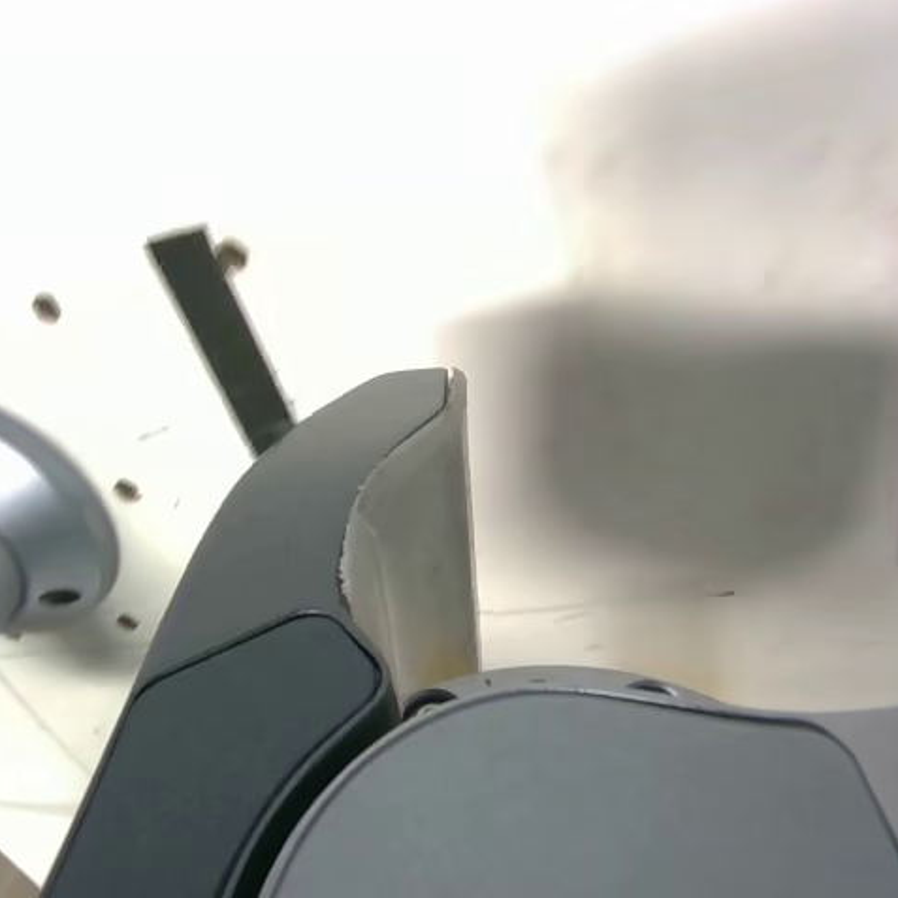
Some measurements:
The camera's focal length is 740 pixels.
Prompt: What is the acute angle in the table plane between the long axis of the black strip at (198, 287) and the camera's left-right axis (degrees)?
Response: 73°

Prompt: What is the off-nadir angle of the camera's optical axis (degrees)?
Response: 35°

